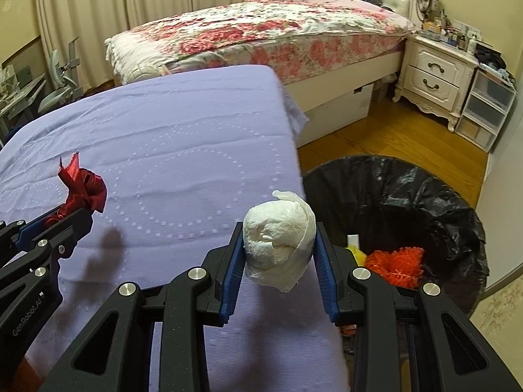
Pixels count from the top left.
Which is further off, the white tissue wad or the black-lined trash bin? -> The black-lined trash bin.
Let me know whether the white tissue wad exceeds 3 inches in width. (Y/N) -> N.
